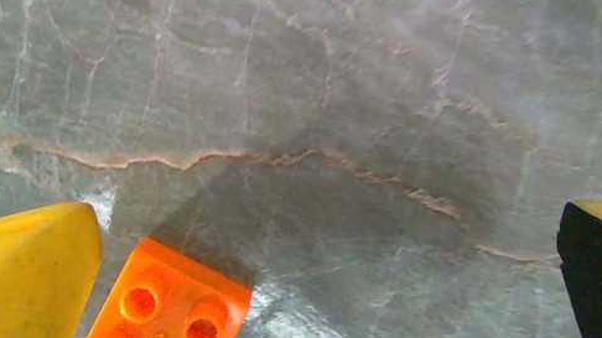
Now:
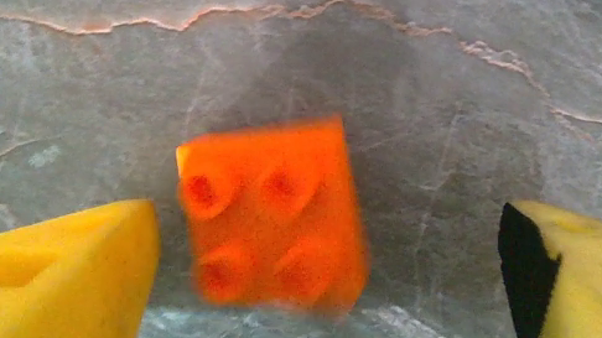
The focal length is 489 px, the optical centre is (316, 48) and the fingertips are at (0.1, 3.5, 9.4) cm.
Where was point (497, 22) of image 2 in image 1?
[435, 175]
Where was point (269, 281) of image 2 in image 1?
out of view
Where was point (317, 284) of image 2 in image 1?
out of view
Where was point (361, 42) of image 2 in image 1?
[328, 186]
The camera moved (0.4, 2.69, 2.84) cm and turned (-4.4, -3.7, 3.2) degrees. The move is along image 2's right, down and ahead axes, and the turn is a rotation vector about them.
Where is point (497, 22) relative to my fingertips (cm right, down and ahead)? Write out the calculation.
Same point in image 1: (435, 175)
Lens distortion: small
Corrected for the turn = (435, 175) rotated by (4.4, 3.7, -3.2) degrees = (473, 130)
Shift in y = 130 − 22 = 108 px
Pixels from centre = 130 − 48 = 82 px
Depth = (focal length × move down − pixels from centre × move ahead) ÷ shift = (489 × 2.69 − 82 × 2.84) ÷ 108 = (1315.41 − 232.88) ÷ 108 = 1082.53 ÷ 108 = 10.0 cm
Right of the camera = (x − centre x) × depth ÷ focal length = (497 − 316) × 10.0 ÷ 489 = 3.7 cm
Down from the camera = (y − centre y) × depth ÷ focal length = (22 − 48) × 10.0 ÷ 489 = -0.5 cm
From the fingertips = (right, down, depth) − fingertips = (3.7, -0.5, 10.0) − (0.1, 3.5, 9.4) = (3.6, -4.0, 0.6) cm
Between the fingers? no
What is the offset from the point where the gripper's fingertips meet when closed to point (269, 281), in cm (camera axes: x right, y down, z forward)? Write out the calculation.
Same point in image 1: out of view, so can't triangulate
Estimated depth ≈ 8.8 cm
Right of the camera = (x − centre x) × depth ÷ focal length = (269 − 316) × 8.8 ÷ 489 = -0.8 cm
Down from the camera = (y − centre y) × depth ÷ focal length = (281 − 48) × 8.8 ÷ 489 = 4.2 cm
From the fingertips = (right, down, depth) − fingertips = (-0.8, 4.2, 8.8) − (0.1, 3.5, 9.4) = (-0.9, 0.7, -0.6) cm
Between the fingers? yes
